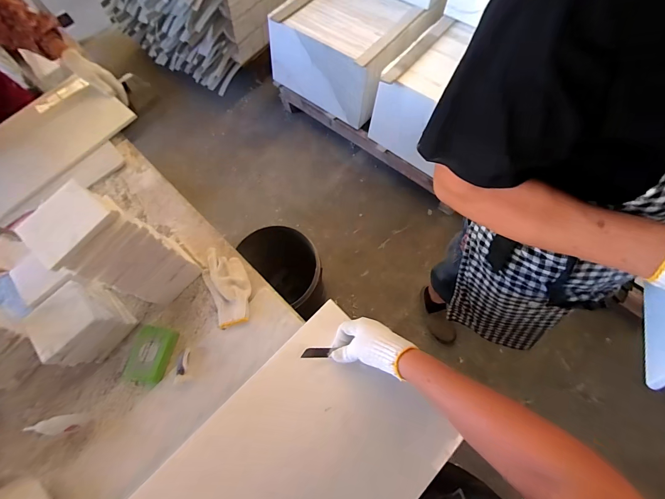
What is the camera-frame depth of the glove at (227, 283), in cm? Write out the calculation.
Edges: (211, 248), (236, 324)
True size across the line of sight ≈ 16.1 cm
Apparent size = √((236 - 211)² + (324 - 248)²) = 80 px
Focal length ≈ 320 px
Depth = focal length × true size / apparent size = 320 × 16.1 / 80 = 64.4 cm
